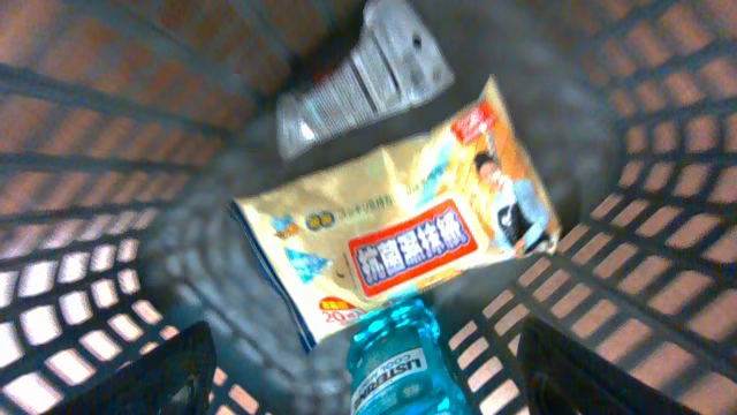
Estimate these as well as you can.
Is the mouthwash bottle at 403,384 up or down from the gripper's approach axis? You'd move down.
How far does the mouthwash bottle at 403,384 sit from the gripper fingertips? Looks like 6.3 inches.
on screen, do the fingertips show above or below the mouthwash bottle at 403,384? In the image, the fingertips are above the mouthwash bottle at 403,384.
